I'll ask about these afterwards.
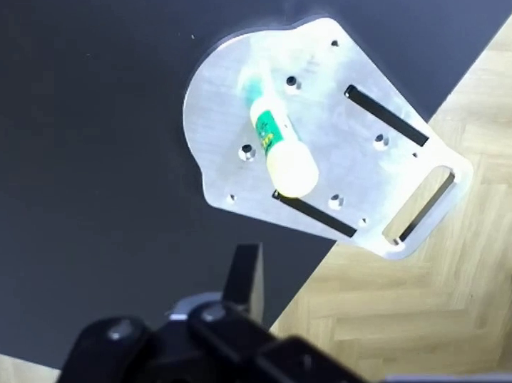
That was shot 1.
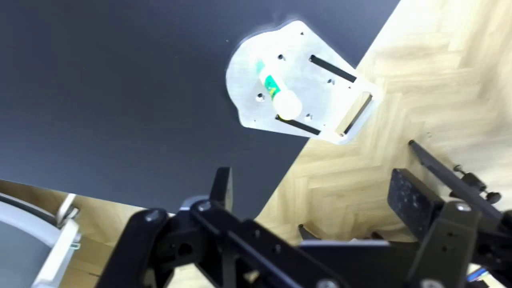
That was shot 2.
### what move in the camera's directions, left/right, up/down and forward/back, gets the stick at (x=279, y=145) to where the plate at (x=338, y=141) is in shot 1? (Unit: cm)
4.7 cm to the right, 1.5 cm up and 10.7 cm forward.

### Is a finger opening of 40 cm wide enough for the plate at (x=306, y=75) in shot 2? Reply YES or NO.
YES.

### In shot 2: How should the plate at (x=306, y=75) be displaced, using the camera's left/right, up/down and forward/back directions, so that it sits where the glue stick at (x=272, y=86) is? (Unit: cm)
5.9 cm to the left, 2.9 cm down and 6.5 cm back.

